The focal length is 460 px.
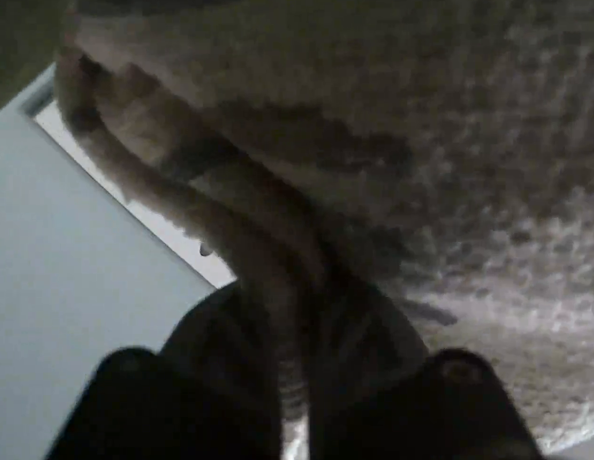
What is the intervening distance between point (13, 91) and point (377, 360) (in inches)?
20.92

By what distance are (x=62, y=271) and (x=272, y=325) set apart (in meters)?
0.95

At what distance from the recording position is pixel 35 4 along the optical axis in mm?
410

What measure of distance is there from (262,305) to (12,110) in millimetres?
846

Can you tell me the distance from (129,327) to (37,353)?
7.99 inches

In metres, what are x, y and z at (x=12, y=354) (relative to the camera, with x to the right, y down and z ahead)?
(-0.585, 0.269, 0.930)

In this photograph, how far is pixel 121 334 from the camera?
1.07 m

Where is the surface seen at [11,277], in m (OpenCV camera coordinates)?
(-0.553, 0.103, 0.868)

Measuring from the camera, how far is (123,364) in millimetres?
83

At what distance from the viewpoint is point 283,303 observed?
10.3cm

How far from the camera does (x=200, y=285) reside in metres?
1.14

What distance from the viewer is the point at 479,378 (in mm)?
79

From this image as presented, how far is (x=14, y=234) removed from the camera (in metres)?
0.84

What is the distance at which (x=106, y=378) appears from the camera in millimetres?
80

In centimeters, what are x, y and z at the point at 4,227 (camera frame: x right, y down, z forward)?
(-54.6, 0.5, 82.4)

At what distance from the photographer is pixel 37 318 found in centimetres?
93.0

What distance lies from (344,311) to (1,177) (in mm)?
879
